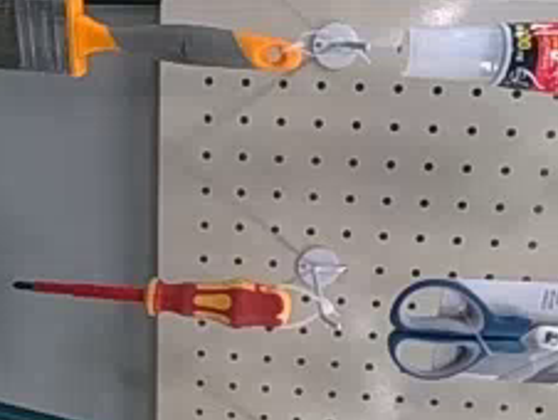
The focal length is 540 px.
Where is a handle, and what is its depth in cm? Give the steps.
Pixel: (183, 43)
Opposite edges: (111, 35), (302, 57)
Size in pixels = √((302 − 111)² + (57 − 35)²) = 192 px
Real size ≈ 12.9 cm
Distance = focal length × real size ÷ size in pixels = 540 × 12.9 ÷ 192 = 36.3 cm
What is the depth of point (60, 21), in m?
0.34
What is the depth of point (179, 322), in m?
0.46
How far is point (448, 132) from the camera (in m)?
0.41
